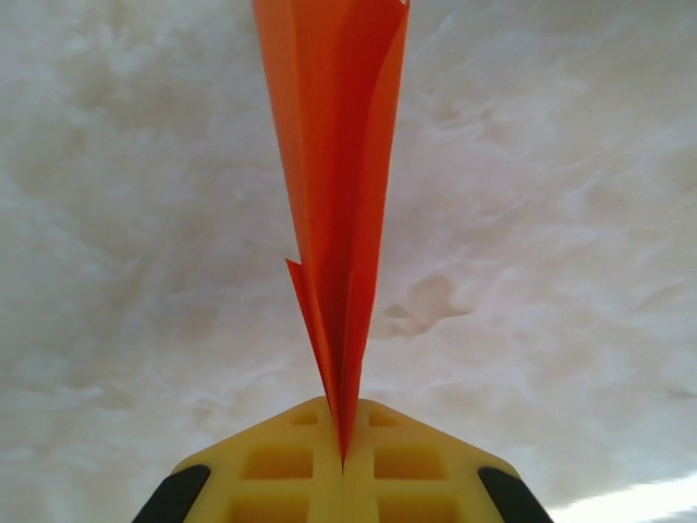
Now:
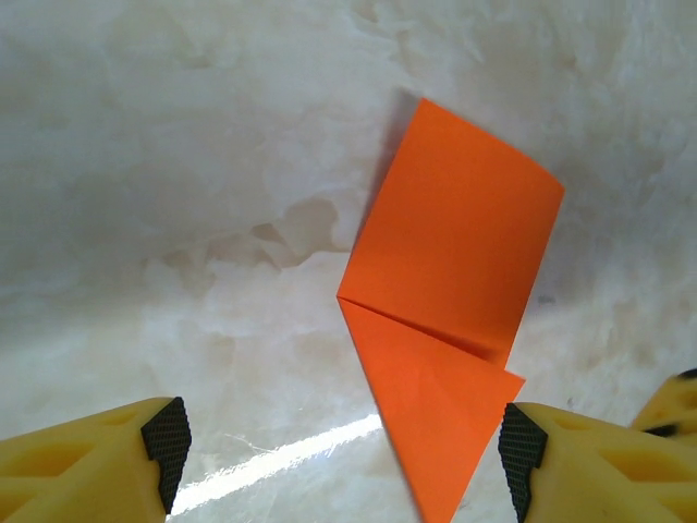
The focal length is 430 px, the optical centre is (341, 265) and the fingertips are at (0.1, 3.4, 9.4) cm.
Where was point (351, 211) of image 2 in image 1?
[465, 278]
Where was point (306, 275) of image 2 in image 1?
[436, 338]
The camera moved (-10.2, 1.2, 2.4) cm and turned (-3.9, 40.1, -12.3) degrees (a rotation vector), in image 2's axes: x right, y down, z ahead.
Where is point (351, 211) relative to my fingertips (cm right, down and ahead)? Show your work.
Same point in image 1: (465, 278)
Lens distortion: small
Corrected for the turn = (465, 278) rotated by (3.9, -40.1, 12.3) degrees = (149, 240)
Disparity in x = 149 − 351 = -202 px
Pixels from centre = 149 − 341 = -192 px
Depth = (focal length × move right − pixels from centre × move ahead) ÷ disparity = (430 × (-10.2) − (-192) × 2.4) ÷ (-202) = (-4386 − (-460.8)) ÷ (-202) = -3925.2 ÷ (-202) = 19.4 cm
Right of the camera = (x − centre x) × depth ÷ focal length = (351 − 341) × 19.4 ÷ 430 = 0.5 cm
Down from the camera = (y − centre y) × depth ÷ focal length = (211 − 265) × 19.4 ÷ 430 = -2.4 cm
From the fingertips = (right, down, depth) − fingertips = (0.5, -2.4, 19.4) − (0.1, 3.4, 9.4) = (0.4, -5.8, 10.0) cm
Would closing now pinch that exact spot? no
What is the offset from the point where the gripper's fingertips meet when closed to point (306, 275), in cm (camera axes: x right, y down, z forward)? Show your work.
Same point in image 1: (436, 338)
Lens distortion: small
Corrected for the turn = (436, 338) rotated by (3.9, -40.1, 12.3) degrees = (101, 298)
Disparity in x = 101 − 306 = -205 px
Pixels from centre = 101 − 341 = -240 px
Depth = (focal length × move right − pixels from centre × move ahead) ÷ disparity = (430 × (-10.2) − (-240) × 2.4) ÷ (-205) = (-4386 − (-576)) ÷ (-205) = -3810 ÷ (-205) = 18.6 cm
Right of the camera = (x − centre x) × depth ÷ focal length = (306 − 341) × 18.6 ÷ 430 = -1.5 cm
Down from the camera = (y − centre y) × depth ÷ focal length = (275 − 265) × 18.6 ÷ 430 = 0.4 cm
From the fingertips = (right, down, depth) − fingertips = (-1.5, 0.4, 18.6) − (0.1, 3.4, 9.4) = (-1.6, -3.0, 9.2) cm
Would closing now pinch that exact spot? no
